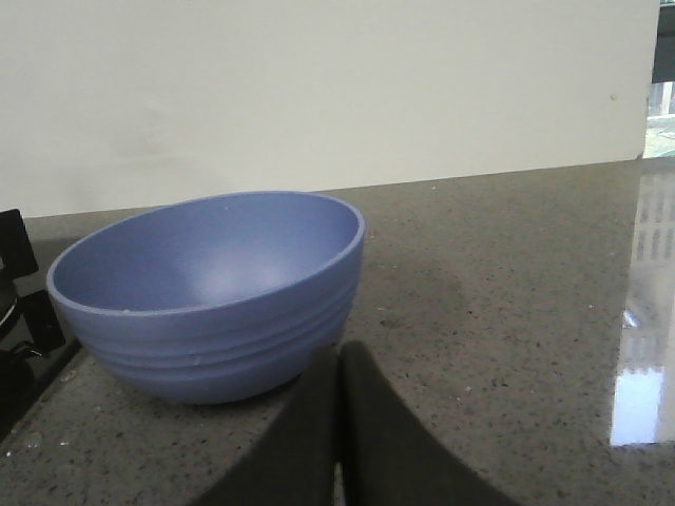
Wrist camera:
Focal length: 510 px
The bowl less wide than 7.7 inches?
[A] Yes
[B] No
A
